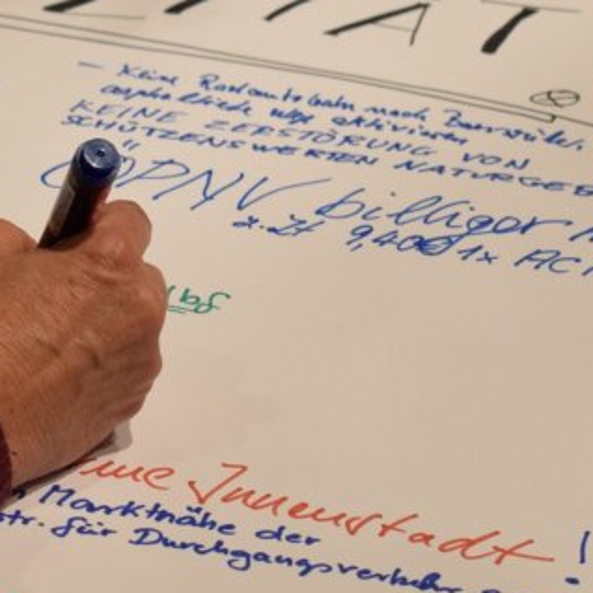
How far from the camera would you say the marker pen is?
Approximately 1130 mm.
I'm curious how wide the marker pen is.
Maybe 17 mm.
